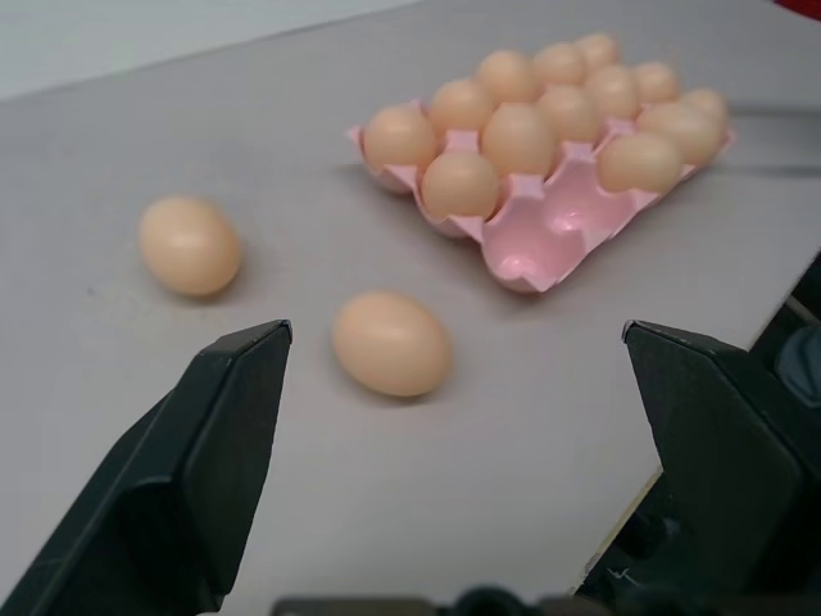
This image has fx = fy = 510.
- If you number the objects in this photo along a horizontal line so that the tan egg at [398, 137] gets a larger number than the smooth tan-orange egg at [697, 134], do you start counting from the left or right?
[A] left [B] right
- B
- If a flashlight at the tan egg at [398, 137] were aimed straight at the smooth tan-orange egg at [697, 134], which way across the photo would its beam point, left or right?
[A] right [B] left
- A
